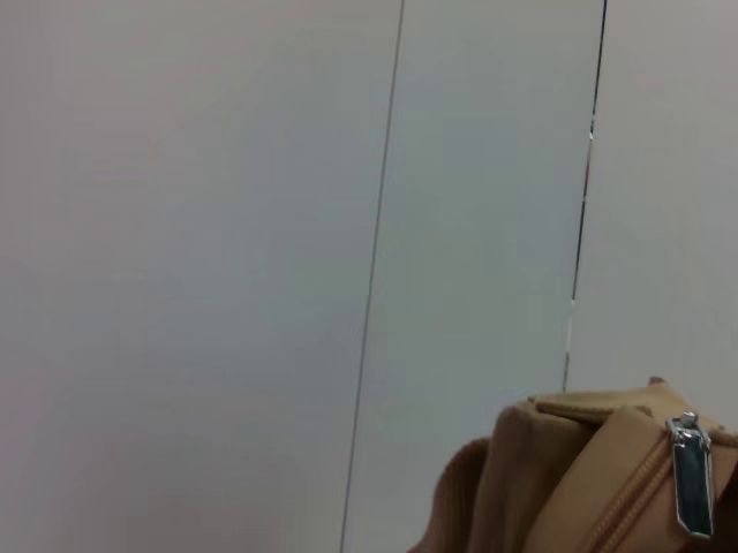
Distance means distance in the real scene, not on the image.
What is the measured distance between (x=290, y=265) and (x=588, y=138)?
0.519 m

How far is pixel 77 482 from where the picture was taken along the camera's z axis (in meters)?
0.432

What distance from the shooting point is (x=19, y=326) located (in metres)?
0.395

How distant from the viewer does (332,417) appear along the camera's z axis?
586 millimetres

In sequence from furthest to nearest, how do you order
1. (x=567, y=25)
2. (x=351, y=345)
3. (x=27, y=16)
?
(x=567, y=25), (x=351, y=345), (x=27, y=16)

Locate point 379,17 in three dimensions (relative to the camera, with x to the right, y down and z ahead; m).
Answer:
(0.015, -0.211, 0.568)

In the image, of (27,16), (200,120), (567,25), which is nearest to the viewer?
(27,16)

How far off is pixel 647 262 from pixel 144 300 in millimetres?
628

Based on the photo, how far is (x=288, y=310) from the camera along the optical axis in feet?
1.745

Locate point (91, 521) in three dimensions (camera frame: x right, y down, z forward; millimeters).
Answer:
(-168, 151, 443)

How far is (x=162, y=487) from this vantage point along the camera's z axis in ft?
1.544

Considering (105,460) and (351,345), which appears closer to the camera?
(105,460)

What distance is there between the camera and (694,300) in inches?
32.12

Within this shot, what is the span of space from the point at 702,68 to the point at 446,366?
1.525 ft

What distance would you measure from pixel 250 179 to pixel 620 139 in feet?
1.830

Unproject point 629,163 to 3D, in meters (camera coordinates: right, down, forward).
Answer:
(0.326, -0.142, 0.862)

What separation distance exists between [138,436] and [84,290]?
0.337ft

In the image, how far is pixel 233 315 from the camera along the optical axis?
1.618 feet

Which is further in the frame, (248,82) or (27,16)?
(248,82)

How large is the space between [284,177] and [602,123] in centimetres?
52.9

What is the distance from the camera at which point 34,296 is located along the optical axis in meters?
0.398

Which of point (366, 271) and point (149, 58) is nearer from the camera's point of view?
point (149, 58)

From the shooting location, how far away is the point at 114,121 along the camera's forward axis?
0.415 metres
